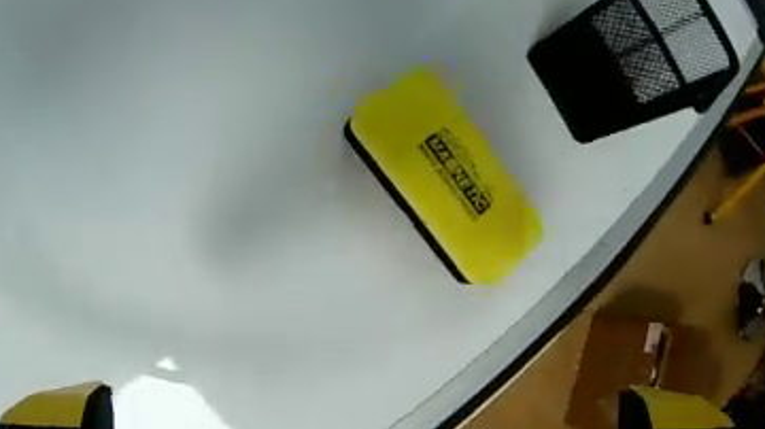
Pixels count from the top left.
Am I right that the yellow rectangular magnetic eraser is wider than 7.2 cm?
Nope.
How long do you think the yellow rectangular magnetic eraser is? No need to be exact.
The estimated length of the yellow rectangular magnetic eraser is 11 cm.
